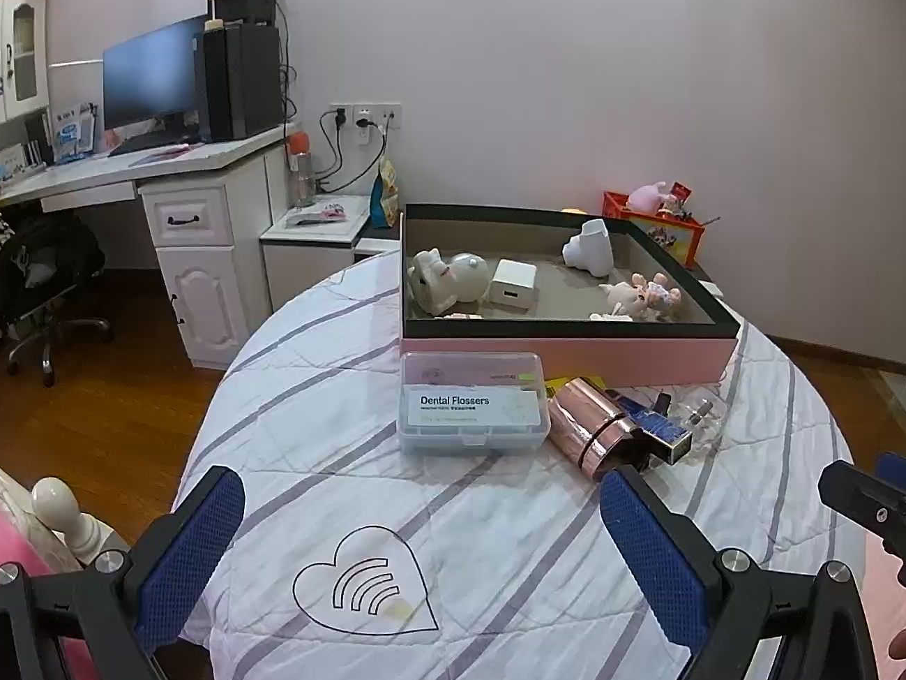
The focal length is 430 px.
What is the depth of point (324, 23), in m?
1.120
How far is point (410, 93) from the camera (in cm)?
125.7
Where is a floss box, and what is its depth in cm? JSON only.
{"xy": [473, 404], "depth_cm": 24.5}
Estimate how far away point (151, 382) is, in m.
1.290
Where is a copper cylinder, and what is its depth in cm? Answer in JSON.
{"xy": [586, 427], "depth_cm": 23.4}
